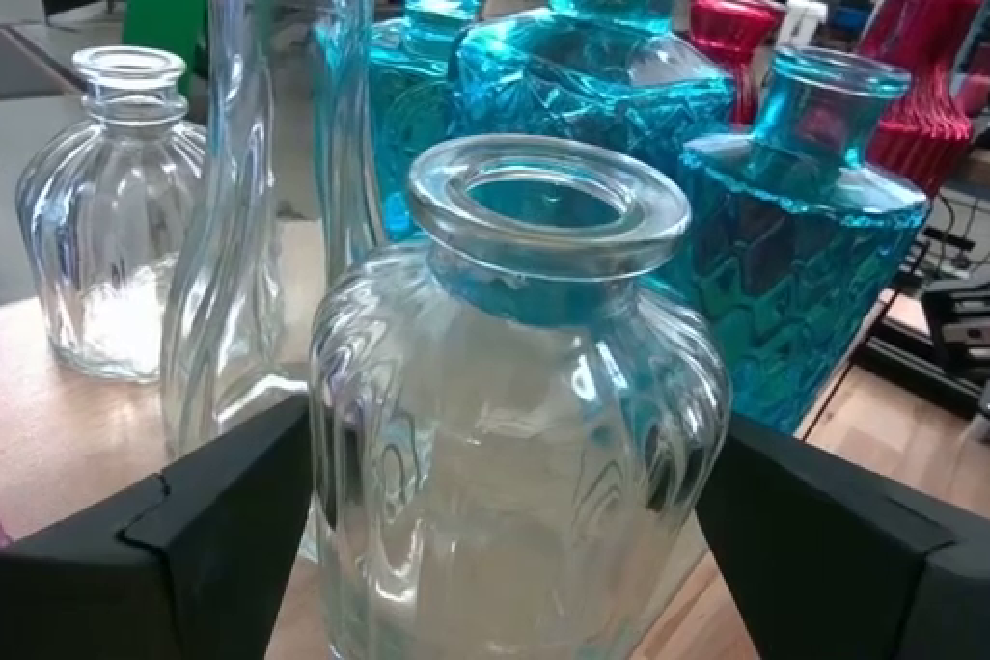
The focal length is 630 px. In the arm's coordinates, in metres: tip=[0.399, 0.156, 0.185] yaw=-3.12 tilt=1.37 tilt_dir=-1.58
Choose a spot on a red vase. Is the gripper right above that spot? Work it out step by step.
Red vase: at (931, 6)
Where the gripper would land: (509, 426)
Gap right in the image ≈ 0.132 m
Gap up in the image ≈ 0.133 m
Image right, in the arm's axes = (cos(yaw), sin(yaw)) = (cos(-3.12), sin(-3.12)) = (-1.000, -0.022)
Image up, in the arm's axes = (-sin(yaw), cos(yaw)) = (0.022, -1.000)
Move = gap right * image right + gap up * image up = 0.132 * (-1.000, -0.022) + 0.133 * (0.022, -1.000) = (-0.129, -0.136) m
Target = tip + move = (0.399, 0.156) + (-0.129, -0.136) = (0.270, 0.020) m
Distance to move = sqrt((-0.129)^2 + (-0.136)^2) = 0.187 m
Lined up (within 0.02 m)? 0.187 >= 0.02, so no
